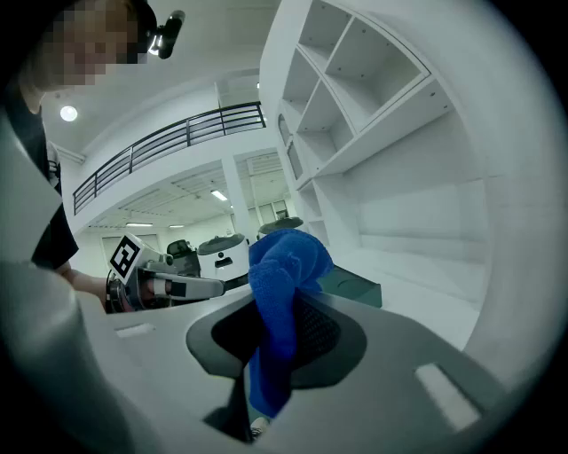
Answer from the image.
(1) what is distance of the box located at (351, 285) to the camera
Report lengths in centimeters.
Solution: 34.9 cm
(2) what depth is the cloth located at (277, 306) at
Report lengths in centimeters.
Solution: 7.8 cm
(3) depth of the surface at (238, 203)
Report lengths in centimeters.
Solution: 205.0 cm
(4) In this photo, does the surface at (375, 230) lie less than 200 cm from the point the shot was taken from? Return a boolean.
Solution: true
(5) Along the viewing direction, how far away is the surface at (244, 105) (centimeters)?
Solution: 218.3 cm
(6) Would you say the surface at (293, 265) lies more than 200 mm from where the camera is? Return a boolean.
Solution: false
